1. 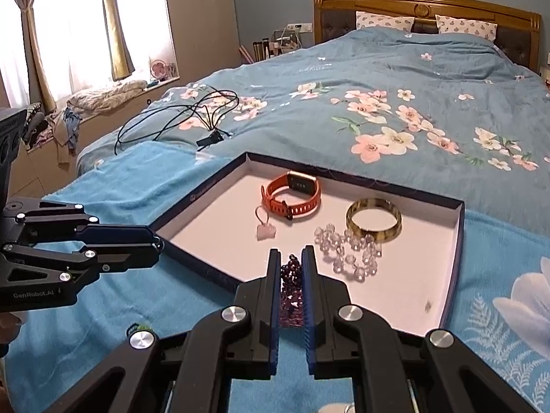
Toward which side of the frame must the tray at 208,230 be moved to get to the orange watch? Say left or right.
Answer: right
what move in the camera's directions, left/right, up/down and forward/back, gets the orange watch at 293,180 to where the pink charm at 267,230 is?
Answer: 0.029 meters left, 0.054 meters down, 0.056 meters back
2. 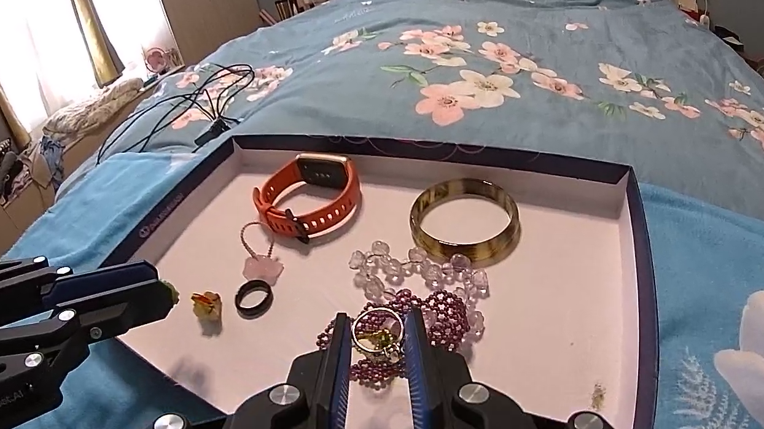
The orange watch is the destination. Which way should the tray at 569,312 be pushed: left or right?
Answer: left
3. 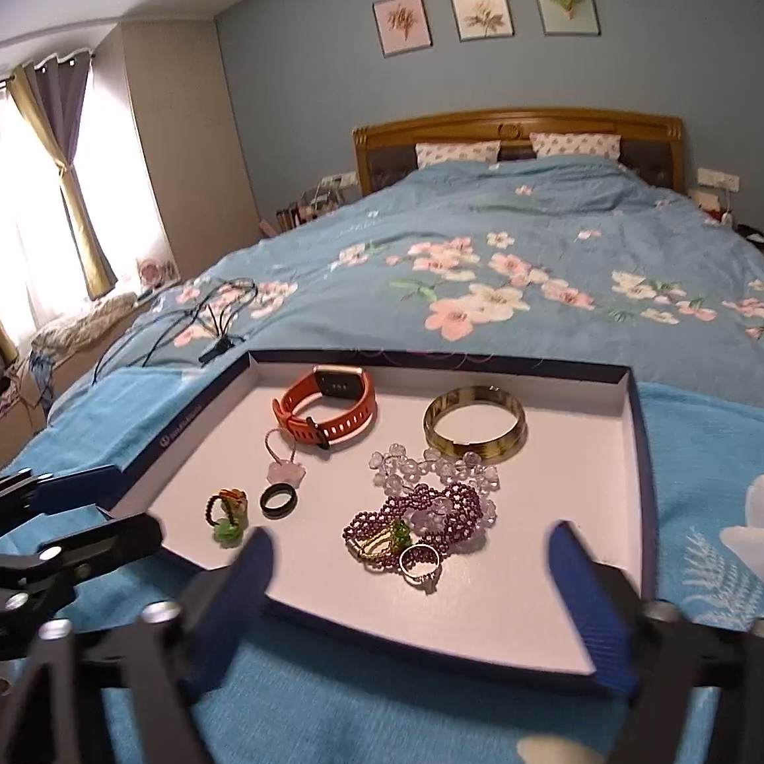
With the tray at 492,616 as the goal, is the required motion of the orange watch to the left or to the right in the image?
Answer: right
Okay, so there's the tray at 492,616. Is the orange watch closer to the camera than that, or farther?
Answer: farther
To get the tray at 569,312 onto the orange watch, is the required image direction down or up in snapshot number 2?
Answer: up
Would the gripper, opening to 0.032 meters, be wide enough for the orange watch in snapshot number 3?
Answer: no
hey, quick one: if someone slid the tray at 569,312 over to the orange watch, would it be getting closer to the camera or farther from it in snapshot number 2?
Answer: farther
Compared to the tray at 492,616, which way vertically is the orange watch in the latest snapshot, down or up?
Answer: up
